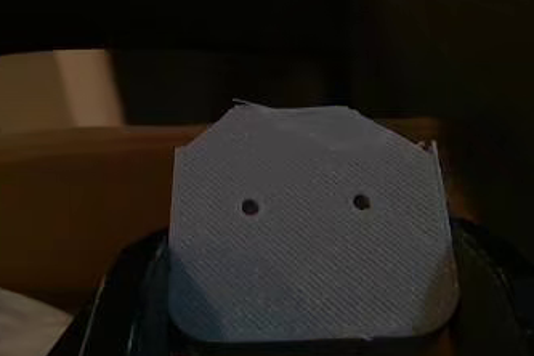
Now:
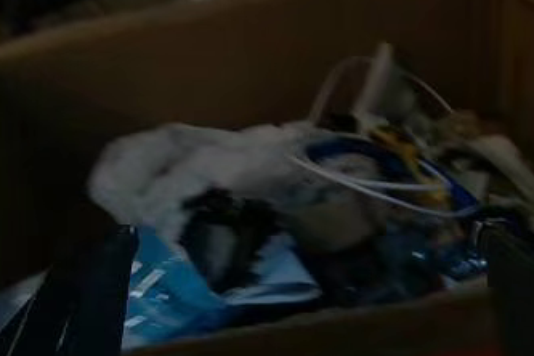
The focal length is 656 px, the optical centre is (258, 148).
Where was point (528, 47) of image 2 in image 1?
hidden
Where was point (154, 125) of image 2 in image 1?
out of view
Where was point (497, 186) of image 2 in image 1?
out of view
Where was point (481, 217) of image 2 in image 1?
out of view
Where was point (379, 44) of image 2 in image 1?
hidden
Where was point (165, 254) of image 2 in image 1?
out of view
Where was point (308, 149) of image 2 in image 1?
out of view
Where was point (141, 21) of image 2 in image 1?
out of view
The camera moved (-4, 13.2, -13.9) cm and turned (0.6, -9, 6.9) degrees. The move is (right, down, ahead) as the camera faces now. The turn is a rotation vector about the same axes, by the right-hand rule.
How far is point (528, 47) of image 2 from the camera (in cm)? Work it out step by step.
Same point in image 1: hidden, so can't triangulate
Depth by eye ≈ 49.4 cm
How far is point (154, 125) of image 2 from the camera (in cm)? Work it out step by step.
Same point in image 1: out of view, so can't triangulate
Depth by eye ≈ 58.8 cm
